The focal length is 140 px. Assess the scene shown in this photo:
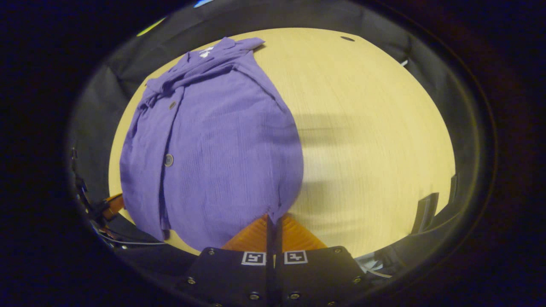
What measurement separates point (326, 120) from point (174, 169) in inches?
9.26

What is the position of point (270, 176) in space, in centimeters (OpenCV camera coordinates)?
(-0.4, 2.4, 15.0)

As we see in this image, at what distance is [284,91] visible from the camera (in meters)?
0.191

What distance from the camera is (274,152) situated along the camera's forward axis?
15.7 centimetres

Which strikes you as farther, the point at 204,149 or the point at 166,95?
the point at 166,95

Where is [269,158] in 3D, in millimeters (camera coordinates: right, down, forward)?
(-5, 2, 155)

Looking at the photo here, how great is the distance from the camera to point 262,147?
161mm

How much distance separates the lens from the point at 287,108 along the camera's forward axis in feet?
0.547

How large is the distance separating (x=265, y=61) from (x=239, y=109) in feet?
0.539

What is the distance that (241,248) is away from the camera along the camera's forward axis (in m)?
0.076

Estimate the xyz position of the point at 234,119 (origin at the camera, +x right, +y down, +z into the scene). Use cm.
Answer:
(-5.5, -6.0, 18.0)

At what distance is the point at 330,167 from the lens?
0.150 m

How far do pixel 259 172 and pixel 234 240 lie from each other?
0.285ft

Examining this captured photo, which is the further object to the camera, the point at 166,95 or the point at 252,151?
the point at 166,95

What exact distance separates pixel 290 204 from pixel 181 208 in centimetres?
15.3

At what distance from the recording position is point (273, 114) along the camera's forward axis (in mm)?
171

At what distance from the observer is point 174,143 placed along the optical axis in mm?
182

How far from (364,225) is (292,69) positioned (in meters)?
0.305

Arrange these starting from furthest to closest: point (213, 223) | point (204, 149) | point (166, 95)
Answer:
point (166, 95) > point (204, 149) > point (213, 223)

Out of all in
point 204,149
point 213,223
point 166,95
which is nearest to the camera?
point 213,223

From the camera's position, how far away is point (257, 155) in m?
0.159

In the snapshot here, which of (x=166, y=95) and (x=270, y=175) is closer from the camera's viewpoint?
(x=270, y=175)

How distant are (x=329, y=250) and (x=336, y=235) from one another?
82 mm
